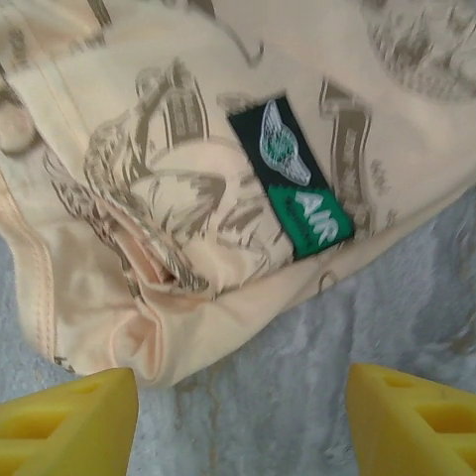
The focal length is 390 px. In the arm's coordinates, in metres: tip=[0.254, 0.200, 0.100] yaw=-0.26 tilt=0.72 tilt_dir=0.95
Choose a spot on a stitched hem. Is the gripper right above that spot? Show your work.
Stitched hem: pixel (19, 248)
Spot straight below the gripper: (194, 362)
Gap right in the image ~ -0.069 m
Gap up in the image ~ 0.046 m
Image right, in the arm's axes = (cos(yaw), sin(yaw)) = (cos(-0.26), sin(-0.26)) = (0.966, -0.257)
Image up, in the arm's axes = (-sin(yaw), cos(yaw)) = (0.257, 0.966)
Move = gap right * image right + gap up * image up = -0.069 * (0.966, -0.257) + 0.046 * (0.257, 0.966) = (-0.055, 0.062) m
New position = tip + move = (0.254, 0.200) + (-0.055, 0.062) = (0.199, 0.262) m
Distance to move = sqrt((-0.055)**2 + 0.062**2) = 0.083 m
Lined up (within 0.02 m)? 0.083 >= 0.02, so no
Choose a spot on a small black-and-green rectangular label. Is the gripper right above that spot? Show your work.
Small black-and-green rectangular label: pixel (292, 178)
Spot straight below the gripper: (194, 362)
Gap right in the image ~ 0.045 m
Gap up in the image ~ 0.081 m
Image right, in the arm's axes = (cos(yaw), sin(yaw)) = (cos(-0.26), sin(-0.26)) = (0.966, -0.257)
Image up, in the arm's axes = (-sin(yaw), cos(yaw)) = (0.257, 0.966)
Move = gap right * image right + gap up * image up = 0.045 * (0.966, -0.257) + 0.081 * (0.257, 0.966) = (0.064, 0.067) m
New position = tip + move = (0.254, 0.200) + (0.064, 0.067) = (0.318, 0.267) m
Distance to move = sqrt(0.064**2 + 0.067**2) = 0.093 m
Lined up (within 0.02 m)? 0.093 >= 0.02, so no
